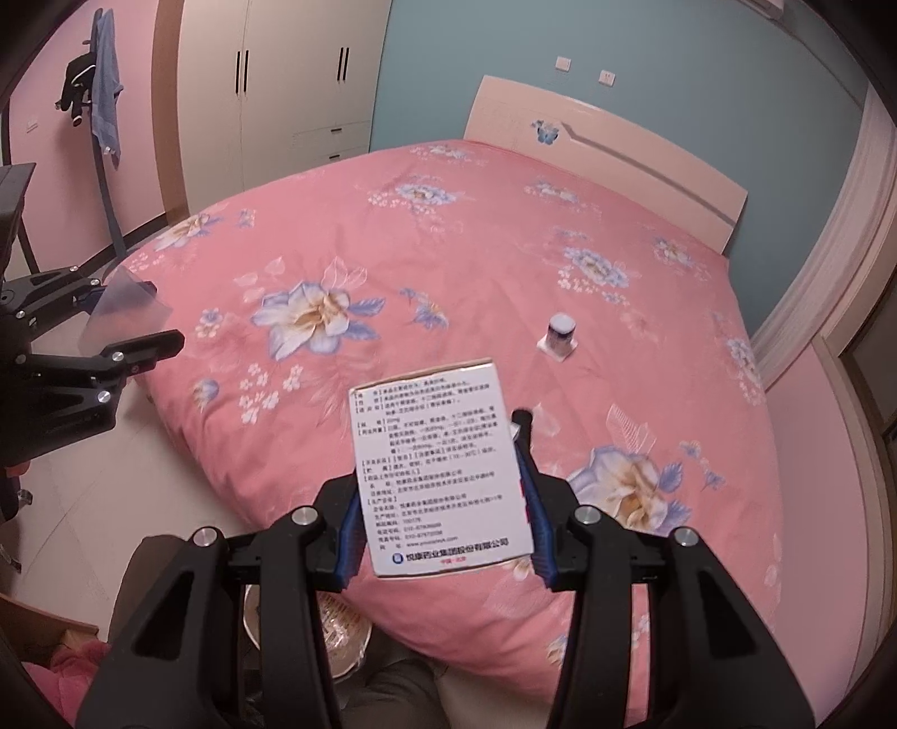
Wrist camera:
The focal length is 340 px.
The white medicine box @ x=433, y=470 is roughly 4 cm across.
